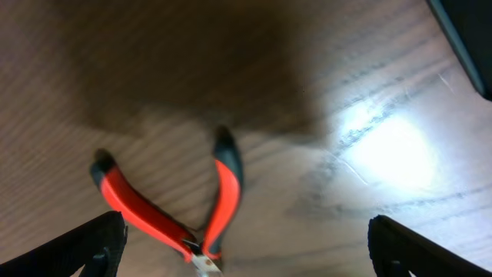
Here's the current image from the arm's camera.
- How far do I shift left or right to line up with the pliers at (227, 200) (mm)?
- left 10 mm
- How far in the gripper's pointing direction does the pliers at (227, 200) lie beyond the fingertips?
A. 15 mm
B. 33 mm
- B.
